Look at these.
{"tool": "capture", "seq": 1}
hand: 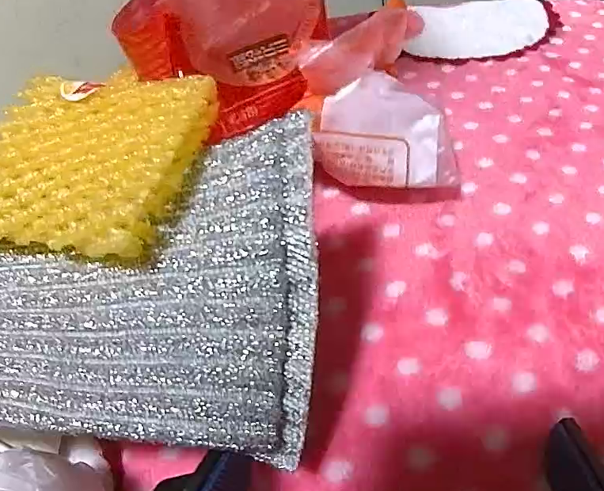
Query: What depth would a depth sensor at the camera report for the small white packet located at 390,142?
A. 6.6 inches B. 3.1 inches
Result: A.
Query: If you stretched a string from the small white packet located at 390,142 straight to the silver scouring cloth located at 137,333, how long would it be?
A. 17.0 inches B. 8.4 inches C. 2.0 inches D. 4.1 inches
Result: D.
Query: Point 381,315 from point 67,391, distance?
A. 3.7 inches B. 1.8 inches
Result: A.
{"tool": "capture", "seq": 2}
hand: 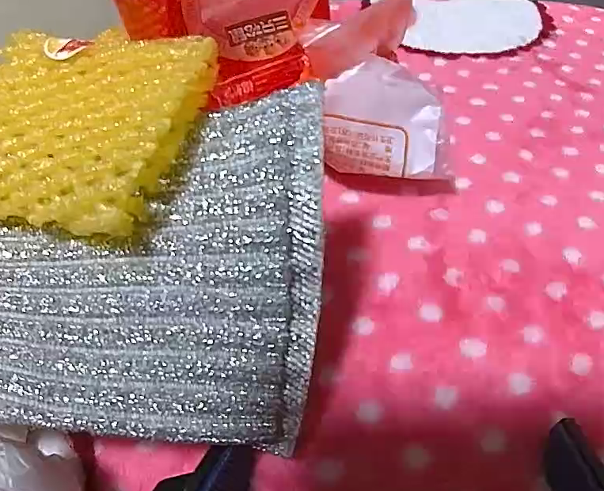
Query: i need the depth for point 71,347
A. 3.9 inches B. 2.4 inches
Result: A.
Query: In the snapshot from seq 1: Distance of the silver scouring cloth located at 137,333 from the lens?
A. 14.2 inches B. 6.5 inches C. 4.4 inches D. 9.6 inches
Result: C.
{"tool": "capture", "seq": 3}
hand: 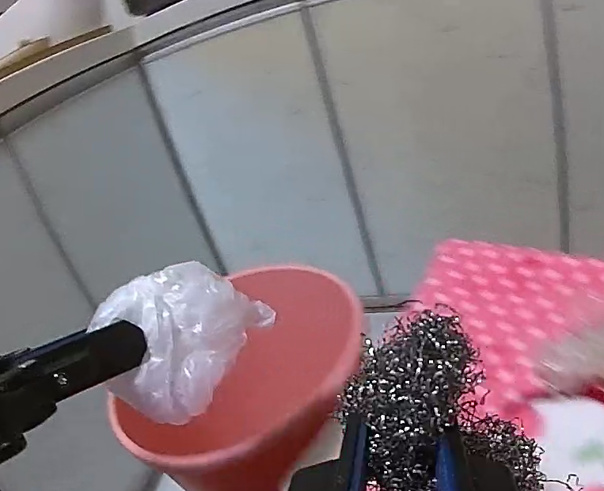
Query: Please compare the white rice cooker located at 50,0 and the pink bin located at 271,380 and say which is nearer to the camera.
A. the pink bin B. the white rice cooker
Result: A.
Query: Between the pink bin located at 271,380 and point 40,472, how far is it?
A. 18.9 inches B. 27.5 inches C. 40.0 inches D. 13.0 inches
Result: A.
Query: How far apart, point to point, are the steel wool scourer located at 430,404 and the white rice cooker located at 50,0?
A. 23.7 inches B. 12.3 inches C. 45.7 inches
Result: C.
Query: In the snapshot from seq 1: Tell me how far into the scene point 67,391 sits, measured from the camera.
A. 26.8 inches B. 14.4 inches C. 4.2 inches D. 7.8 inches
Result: C.
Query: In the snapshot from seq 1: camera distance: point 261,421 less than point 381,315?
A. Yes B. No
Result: A.
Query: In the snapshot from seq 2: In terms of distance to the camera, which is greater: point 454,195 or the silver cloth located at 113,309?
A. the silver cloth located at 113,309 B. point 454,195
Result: B.
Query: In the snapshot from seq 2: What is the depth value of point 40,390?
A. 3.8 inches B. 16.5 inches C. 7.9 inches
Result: A.
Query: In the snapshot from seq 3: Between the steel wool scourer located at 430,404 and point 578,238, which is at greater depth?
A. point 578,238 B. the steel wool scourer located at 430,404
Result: A.
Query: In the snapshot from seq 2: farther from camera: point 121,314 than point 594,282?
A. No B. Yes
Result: A.
